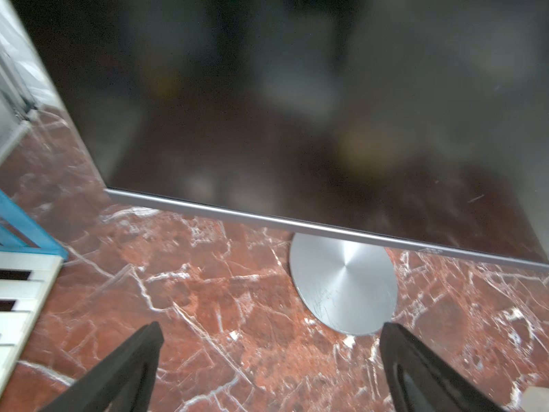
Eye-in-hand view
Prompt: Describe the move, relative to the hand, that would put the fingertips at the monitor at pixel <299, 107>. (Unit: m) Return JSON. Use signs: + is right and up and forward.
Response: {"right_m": 0.013, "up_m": 0.078, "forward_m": 0.051}

